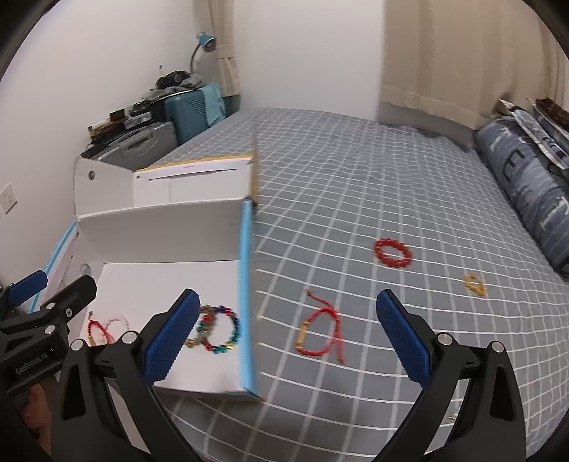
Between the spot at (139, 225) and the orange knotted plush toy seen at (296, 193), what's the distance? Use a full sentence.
No orange knotted plush toy in view, so I can't say.
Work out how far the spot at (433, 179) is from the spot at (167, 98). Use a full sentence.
The distance separating the spot at (433, 179) and the spot at (167, 98) is roughly 1.245 m.
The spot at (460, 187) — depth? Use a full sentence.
The estimated depth of the spot at (460, 187) from the camera is 0.623 m.
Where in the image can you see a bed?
(355, 184)
